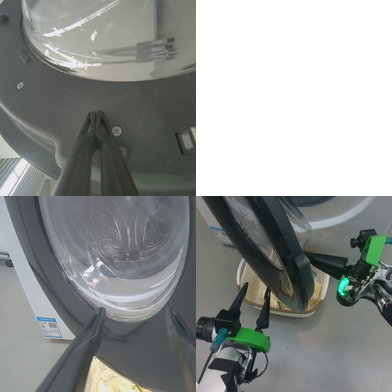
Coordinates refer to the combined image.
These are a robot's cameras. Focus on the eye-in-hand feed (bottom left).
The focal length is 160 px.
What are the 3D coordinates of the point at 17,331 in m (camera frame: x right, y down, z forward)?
(-0.325, 0.155, 0.741)

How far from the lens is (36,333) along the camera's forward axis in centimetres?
72.1

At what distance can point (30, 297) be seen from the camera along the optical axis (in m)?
0.532

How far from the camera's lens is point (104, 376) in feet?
1.314

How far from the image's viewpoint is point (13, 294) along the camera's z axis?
3.181ft

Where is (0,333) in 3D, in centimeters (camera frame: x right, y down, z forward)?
(-39.7, 16.2, 74.7)

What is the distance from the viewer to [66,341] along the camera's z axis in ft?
2.174

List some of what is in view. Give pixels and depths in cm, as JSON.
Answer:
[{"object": "clothes", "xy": [109, 385], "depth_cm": 39.4}, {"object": "blue sticker", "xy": [49, 327], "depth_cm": 60.9}]

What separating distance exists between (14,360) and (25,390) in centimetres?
13.4

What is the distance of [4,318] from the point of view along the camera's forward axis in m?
0.819

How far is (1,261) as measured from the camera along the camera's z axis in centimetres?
133.4

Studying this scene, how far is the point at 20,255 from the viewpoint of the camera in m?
0.442
